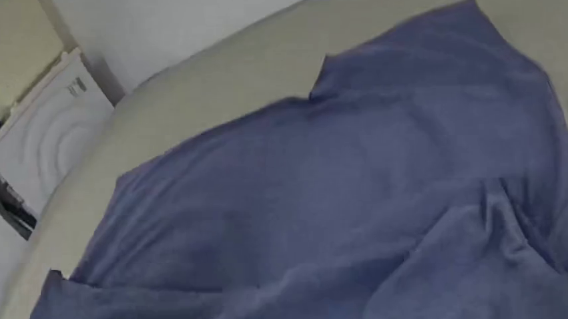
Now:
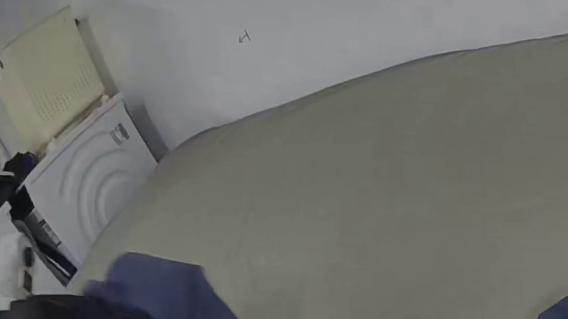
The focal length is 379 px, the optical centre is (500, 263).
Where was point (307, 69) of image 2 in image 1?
[249, 0]
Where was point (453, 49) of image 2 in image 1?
out of view
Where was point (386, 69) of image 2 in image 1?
out of view
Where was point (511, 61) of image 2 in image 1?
out of view
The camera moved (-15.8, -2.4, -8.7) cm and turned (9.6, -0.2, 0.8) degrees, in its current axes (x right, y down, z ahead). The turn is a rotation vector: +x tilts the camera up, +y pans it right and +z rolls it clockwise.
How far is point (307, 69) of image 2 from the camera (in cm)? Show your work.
Same point in image 1: (249, 0)
Lens distortion: too large to triangulate
Estimated depth ~ 104.3 cm
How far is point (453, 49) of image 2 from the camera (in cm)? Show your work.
Same point in image 1: out of view, so can't triangulate
Estimated depth ~ 103.6 cm
